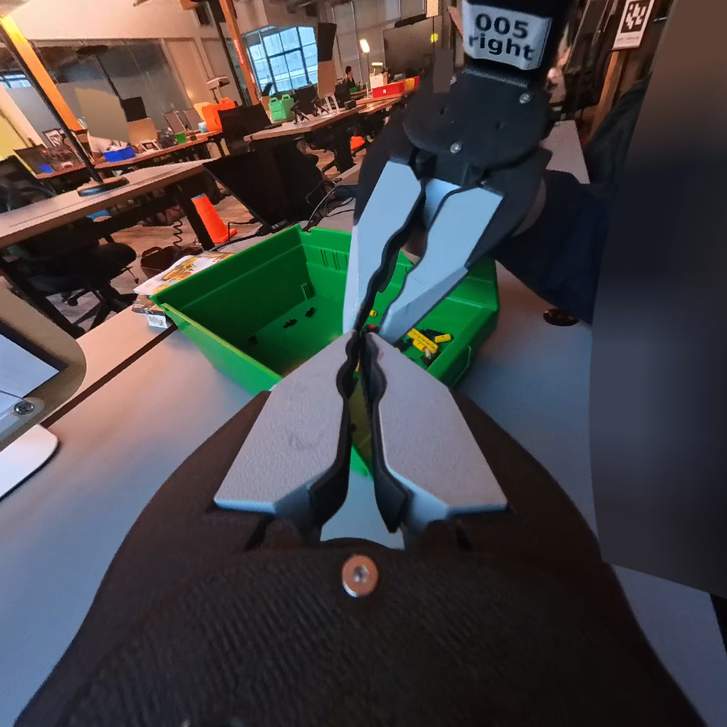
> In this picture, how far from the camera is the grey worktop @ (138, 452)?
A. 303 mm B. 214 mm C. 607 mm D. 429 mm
A.
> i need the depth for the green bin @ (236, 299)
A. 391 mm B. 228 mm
A.
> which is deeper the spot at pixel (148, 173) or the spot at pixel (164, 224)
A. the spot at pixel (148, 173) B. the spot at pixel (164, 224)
B.
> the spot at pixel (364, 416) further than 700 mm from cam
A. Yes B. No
B.
